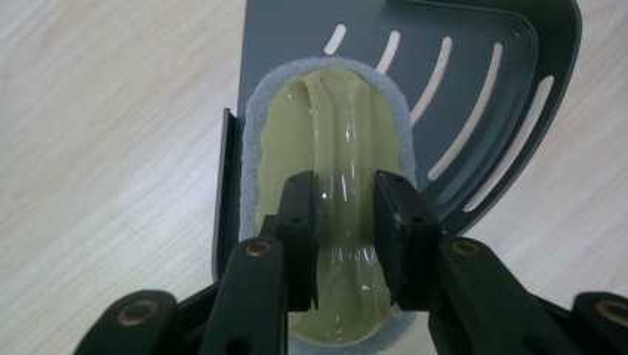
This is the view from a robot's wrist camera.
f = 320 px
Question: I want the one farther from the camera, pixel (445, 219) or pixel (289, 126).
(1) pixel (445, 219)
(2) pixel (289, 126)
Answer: 1

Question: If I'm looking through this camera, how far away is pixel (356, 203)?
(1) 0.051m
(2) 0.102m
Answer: 2

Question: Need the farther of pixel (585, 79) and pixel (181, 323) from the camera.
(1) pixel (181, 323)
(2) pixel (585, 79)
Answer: 2

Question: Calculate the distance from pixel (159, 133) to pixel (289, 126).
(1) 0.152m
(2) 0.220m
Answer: 1

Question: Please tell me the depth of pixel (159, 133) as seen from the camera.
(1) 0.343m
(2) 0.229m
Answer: 2

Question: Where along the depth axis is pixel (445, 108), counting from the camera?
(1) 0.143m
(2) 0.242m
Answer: 2

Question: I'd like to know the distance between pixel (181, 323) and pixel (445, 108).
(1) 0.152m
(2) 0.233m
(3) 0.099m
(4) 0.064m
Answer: 2

